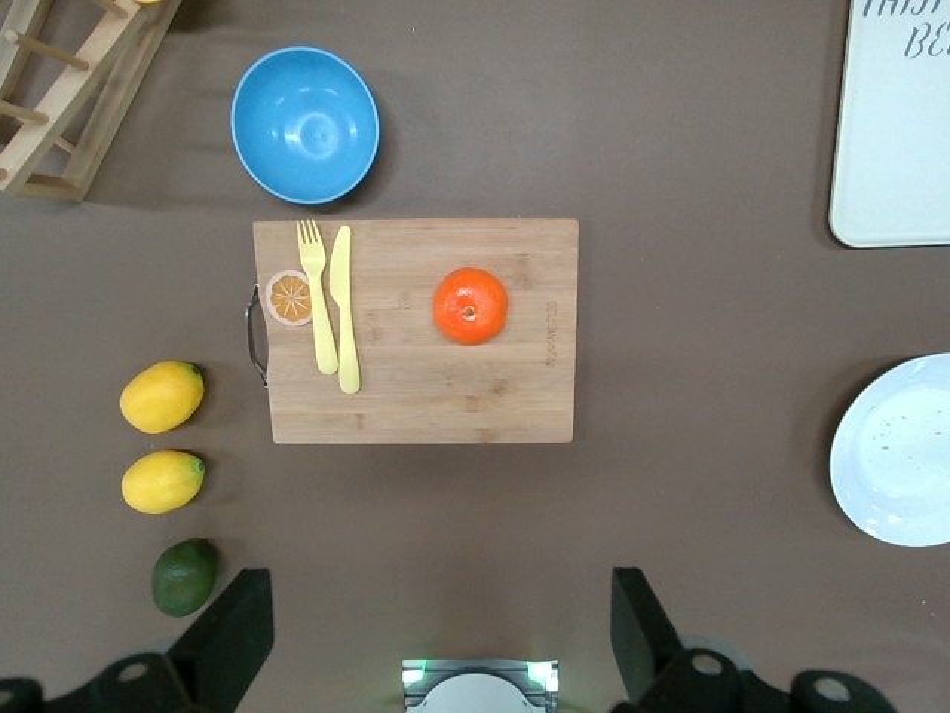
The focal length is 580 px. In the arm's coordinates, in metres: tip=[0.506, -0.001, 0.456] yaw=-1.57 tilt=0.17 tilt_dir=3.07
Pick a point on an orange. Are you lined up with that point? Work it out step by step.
Orange: at (469, 303)
Going straight down, the gripper lands at: (474, 320)
Offset right in the image: about -0.004 m
Offset up in the image: about 0.016 m
Image right, in the arm's axes = (cos(yaw), sin(yaw)) = (cos(-1.57), sin(-1.57)) = (0.001, -1.000)
Image up, in the arm's axes = (-sin(yaw), cos(yaw)) = (1.000, 0.001)
Move = offset right * image right + offset up * image up = -0.004 * (0.001, -1.000) + 0.016 * (1.000, 0.001) = (0.016, 0.004) m
Target = tip + move = (0.506, -0.001) + (0.016, 0.004) = (0.522, 0.003) m
Distance to move = sqrt(0.016^2 + 0.004^2) = 0.016 m
Lined up (within 0.02 m)? 0.016 < 0.02, so yes
